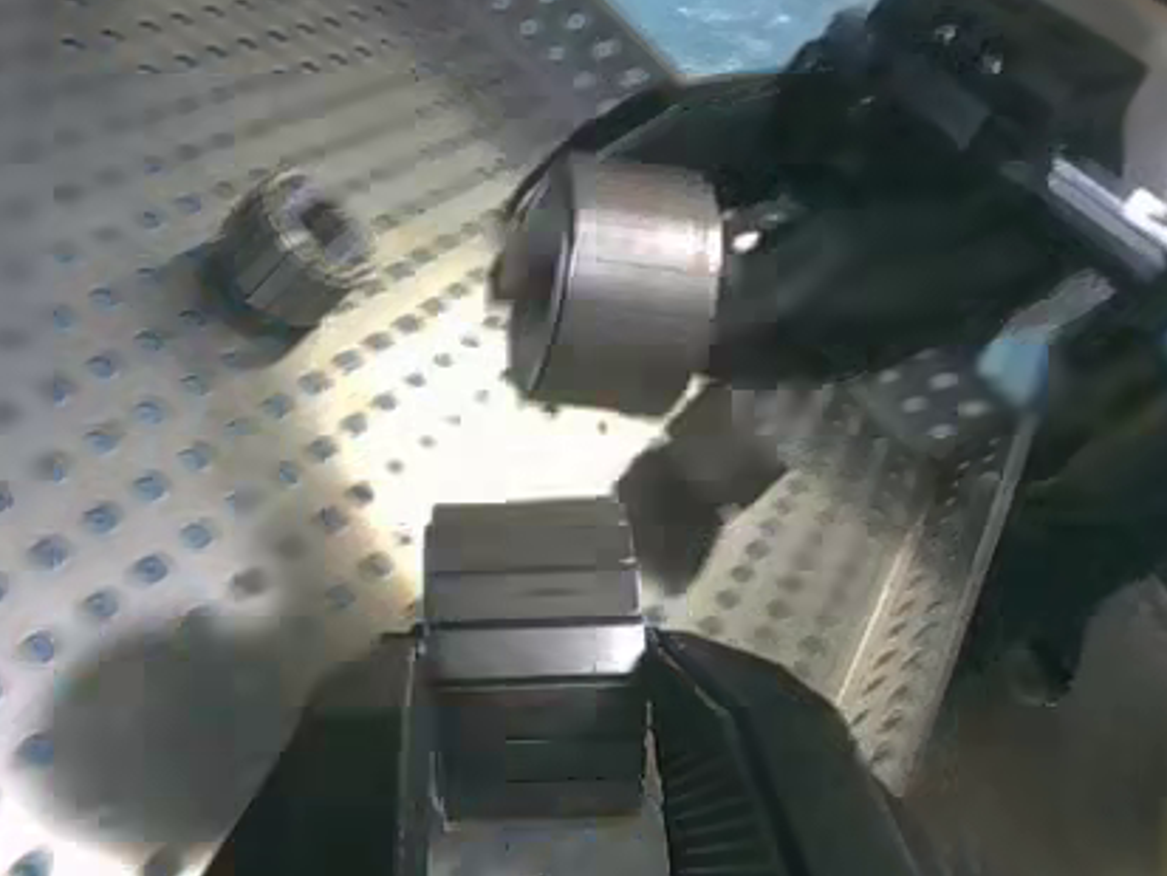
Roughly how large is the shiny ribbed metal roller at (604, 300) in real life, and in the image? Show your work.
Real size: about 3.7 cm
Edge pixels: (591, 405), (623, 161)
Size in pixels = sqrt((623 - 591)^2 + (405 - 161)^2) = 246 px
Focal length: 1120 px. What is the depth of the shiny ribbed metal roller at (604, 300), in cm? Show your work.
Distance = focal length * real size / size in pixels = 1120 * 3.7 / 246 = 16.8 cm
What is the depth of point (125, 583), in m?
0.236
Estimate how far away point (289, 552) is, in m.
0.261
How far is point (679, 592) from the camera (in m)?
0.320
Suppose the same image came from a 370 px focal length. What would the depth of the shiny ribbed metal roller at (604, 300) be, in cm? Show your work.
Distance = focal length * real size / size in pixels = 370 * 3.7 / 246 = 5.6 cm
